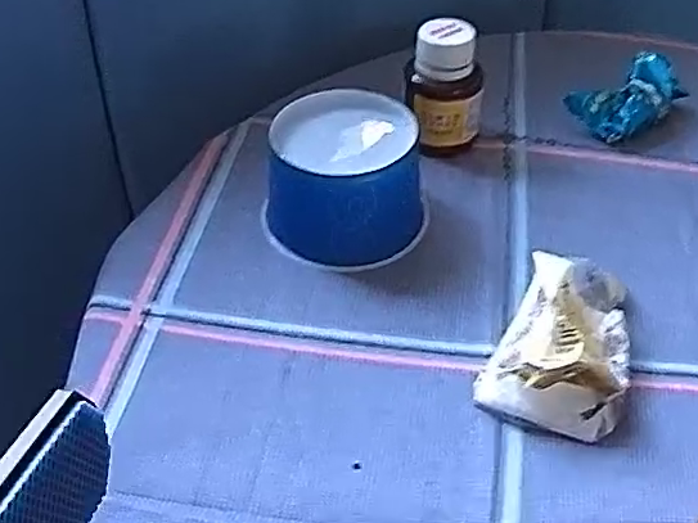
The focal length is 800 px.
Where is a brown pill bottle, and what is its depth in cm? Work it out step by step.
Location: (445, 80)
Endpoints: (444, 18), (444, 154)
Size in the image = 154 - 18 = 136 px
Physical size: about 7.5 cm
Depth = focal length * physical size / size in the image = 800 * 7.5 / 136 = 44.1 cm
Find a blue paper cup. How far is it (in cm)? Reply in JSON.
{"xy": [345, 150], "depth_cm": 36.5}
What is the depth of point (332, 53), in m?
0.554
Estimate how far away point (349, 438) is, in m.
0.303
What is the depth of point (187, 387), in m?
0.315
